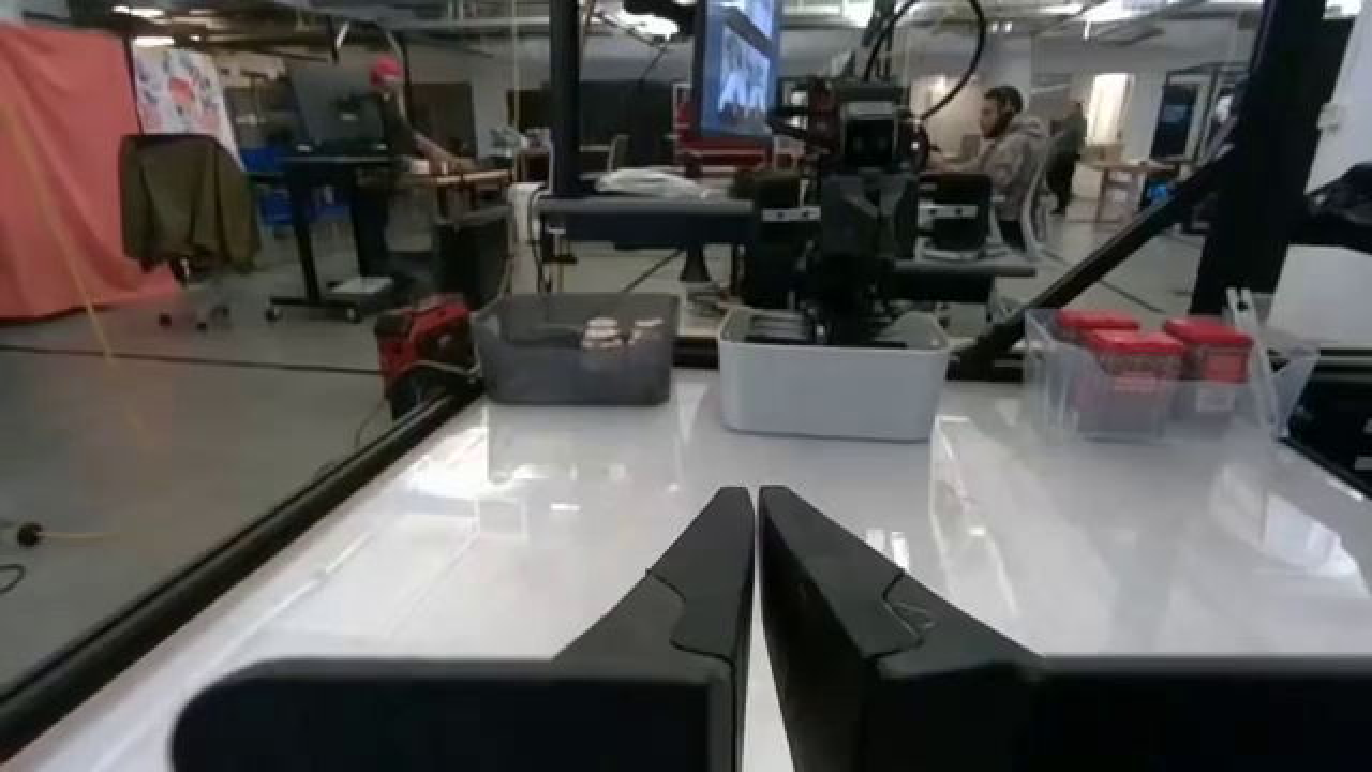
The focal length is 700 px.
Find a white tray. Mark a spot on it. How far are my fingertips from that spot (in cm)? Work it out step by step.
Where the fingertips would meet: at (756, 515), depth: about 11.0 cm
White tray: at (832, 402), depth: about 57.3 cm
Ahead = object depth - fingertip depth = 57.3 - 11.0 = 46.3 cm
Right of the fingertips: about 10.6 cm
Down from the fingertips: about -1.2 cm
Total distance = sqrt(ahead^2 + right^2 + down^2) = sqrt(46.3^2 + 10.6^2 + (-1.2)^2) = 47.5 cm
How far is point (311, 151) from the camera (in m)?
3.67
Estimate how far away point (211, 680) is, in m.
0.34
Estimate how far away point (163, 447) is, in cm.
265.1
